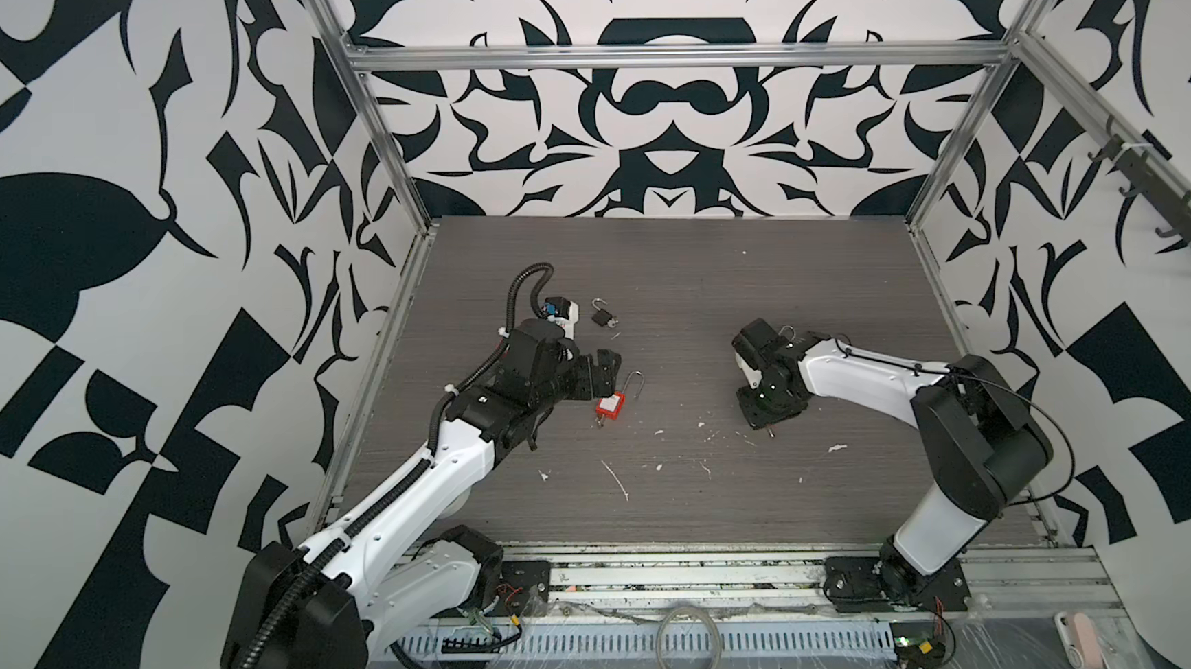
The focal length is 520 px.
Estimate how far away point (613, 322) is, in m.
1.049
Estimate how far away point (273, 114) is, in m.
0.792
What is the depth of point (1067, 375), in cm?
78.6
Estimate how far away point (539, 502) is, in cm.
84.9
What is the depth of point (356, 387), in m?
1.019
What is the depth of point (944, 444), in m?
0.478
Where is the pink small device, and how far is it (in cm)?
(1077, 632), 68.9 cm
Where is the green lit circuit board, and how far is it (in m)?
(917, 646), 0.715 m
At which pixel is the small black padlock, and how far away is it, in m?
(602, 316), 1.066 m
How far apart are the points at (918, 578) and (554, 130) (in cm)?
98.2
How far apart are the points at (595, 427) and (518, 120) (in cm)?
64.6
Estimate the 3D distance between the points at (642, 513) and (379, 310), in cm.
69.1
